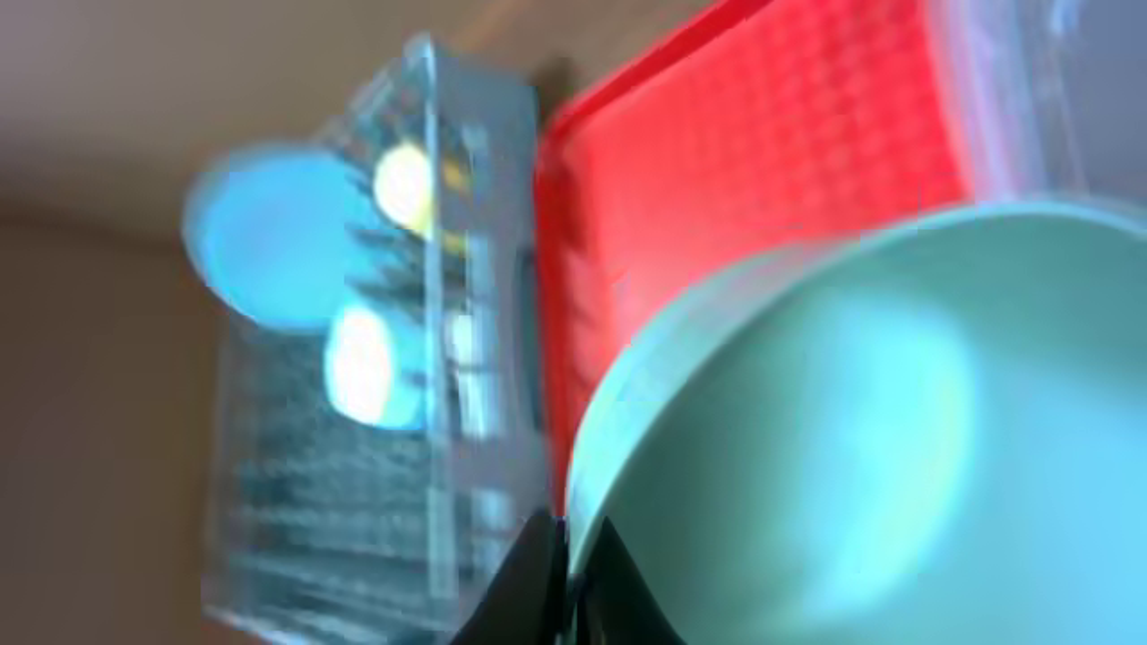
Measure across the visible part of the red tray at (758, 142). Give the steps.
True size ≈ 29.3 cm
Edge pixels: (541, 310), (927, 38)
Apparent size = sqrt((927 - 541)^2 + (310 - 38)^2) = 472 px
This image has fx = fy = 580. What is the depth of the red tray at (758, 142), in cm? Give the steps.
Distance = focal length * true size / apparent size = 580 * 29.3 / 472 = 36.0 cm
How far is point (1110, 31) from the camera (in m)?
0.237
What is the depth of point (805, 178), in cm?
32.5
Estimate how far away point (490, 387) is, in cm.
41.8
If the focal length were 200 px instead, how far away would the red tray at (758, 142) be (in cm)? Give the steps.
Distance = focal length * true size / apparent size = 200 * 29.3 / 472 = 12.4 cm
